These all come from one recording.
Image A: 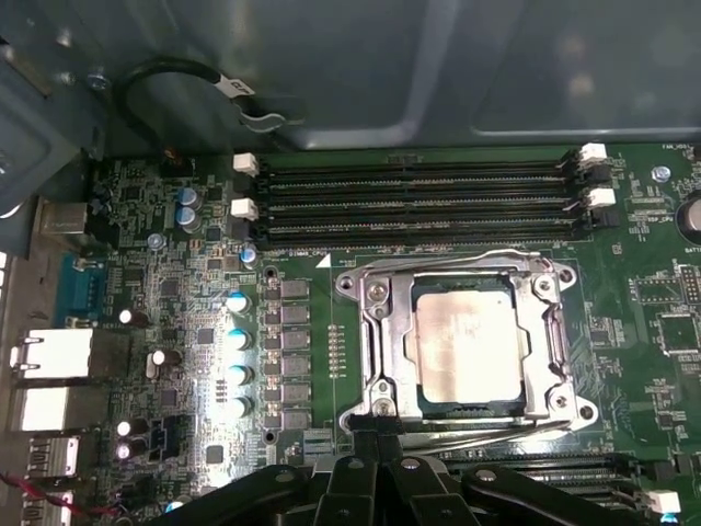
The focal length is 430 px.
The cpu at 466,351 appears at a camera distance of 7 inches.
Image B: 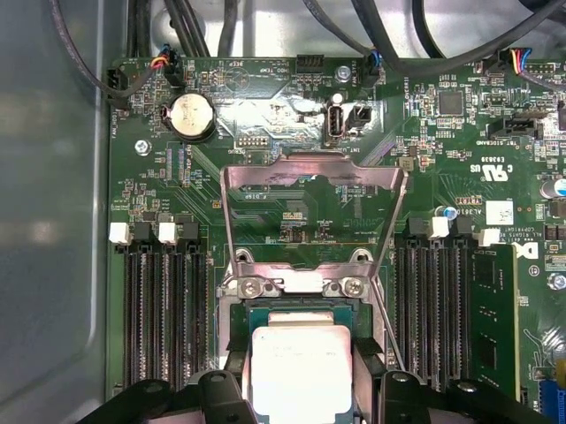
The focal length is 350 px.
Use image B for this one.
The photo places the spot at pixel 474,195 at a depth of 7 inches.
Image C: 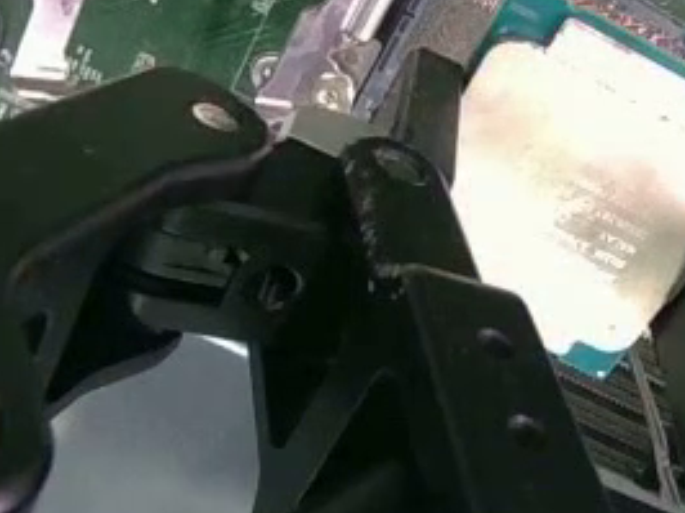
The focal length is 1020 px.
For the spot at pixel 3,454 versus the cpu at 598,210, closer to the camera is the spot at pixel 3,454.
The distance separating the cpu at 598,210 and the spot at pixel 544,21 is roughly 1 inch.
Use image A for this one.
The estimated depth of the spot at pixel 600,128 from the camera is 8 inches.
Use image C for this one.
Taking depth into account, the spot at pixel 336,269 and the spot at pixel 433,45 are 5 inches apart.
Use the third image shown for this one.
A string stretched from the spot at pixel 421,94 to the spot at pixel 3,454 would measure 3 inches.
